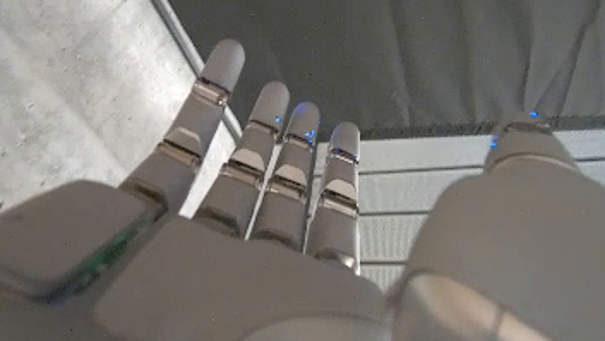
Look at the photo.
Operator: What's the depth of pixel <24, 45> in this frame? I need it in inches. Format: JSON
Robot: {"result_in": 24.0}
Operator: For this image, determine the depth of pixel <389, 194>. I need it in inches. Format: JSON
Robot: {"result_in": 52.4}
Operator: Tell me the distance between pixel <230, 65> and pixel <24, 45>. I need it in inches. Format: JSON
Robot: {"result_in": 25.2}
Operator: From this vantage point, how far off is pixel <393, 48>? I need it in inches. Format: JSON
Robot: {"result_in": 30.3}
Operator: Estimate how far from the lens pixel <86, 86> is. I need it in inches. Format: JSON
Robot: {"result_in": 29.3}
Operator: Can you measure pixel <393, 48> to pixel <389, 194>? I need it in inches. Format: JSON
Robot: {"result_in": 25.6}
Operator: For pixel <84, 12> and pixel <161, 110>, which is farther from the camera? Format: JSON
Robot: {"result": "pixel <161, 110>"}
